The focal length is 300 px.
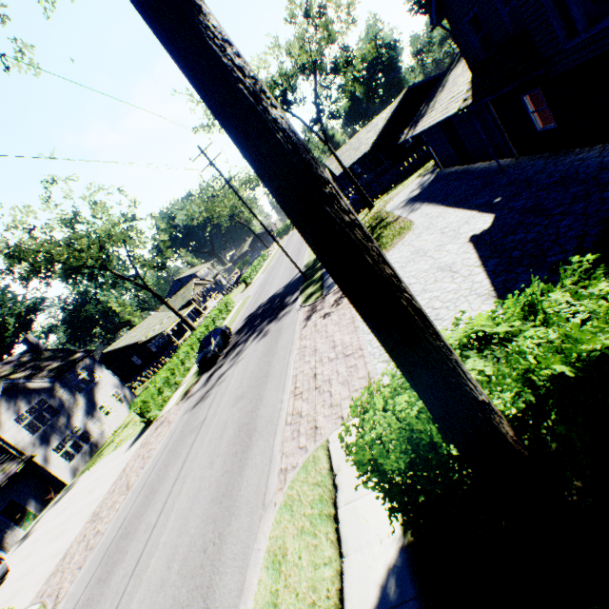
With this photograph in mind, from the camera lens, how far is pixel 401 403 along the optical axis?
13.9ft

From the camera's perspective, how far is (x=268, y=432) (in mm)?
9766

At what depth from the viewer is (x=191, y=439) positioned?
13.8 metres

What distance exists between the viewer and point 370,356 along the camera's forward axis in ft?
30.8

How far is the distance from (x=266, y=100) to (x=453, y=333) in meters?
3.64

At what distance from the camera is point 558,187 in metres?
9.82

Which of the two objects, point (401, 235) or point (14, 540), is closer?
point (401, 235)

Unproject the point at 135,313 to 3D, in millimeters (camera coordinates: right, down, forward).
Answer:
(-40284, 2156, 72625)

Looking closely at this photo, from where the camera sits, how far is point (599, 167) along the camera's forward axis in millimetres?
9164

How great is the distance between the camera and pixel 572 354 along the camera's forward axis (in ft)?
10.1

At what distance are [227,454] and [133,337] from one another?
1666 inches

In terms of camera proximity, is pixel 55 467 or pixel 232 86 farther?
pixel 55 467

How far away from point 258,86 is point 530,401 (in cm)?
385

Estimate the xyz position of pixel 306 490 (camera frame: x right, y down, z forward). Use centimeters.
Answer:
(5, 407, 667)

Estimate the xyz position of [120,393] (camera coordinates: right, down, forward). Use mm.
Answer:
(-18859, 9113, 31188)

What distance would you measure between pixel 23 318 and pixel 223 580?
73335 millimetres

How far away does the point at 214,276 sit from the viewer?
73375 mm

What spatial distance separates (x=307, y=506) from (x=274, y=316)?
16004mm

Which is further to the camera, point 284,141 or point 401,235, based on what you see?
point 401,235

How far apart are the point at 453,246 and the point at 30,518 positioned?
104ft

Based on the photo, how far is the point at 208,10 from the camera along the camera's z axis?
7.20 ft

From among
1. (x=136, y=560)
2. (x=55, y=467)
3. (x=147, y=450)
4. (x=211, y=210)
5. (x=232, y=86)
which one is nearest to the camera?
(x=232, y=86)

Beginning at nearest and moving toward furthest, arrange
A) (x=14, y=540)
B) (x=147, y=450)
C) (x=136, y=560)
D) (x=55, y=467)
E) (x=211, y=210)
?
(x=136, y=560), (x=147, y=450), (x=14, y=540), (x=55, y=467), (x=211, y=210)
